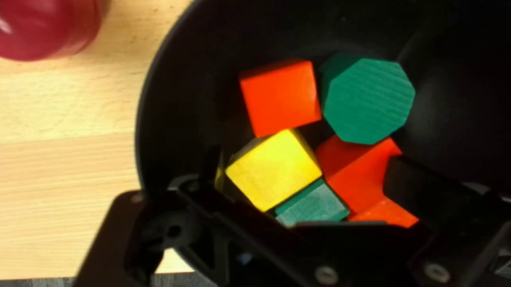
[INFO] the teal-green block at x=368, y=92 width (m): 0.04
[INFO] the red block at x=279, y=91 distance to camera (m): 0.14
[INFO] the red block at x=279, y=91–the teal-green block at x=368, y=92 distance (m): 0.04
